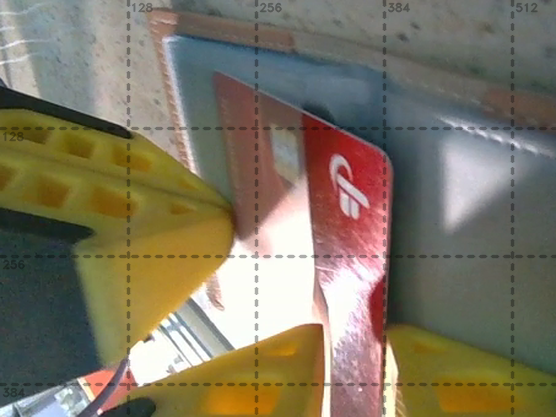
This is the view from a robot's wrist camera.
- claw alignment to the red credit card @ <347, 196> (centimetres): left 0.1 and up 3.2
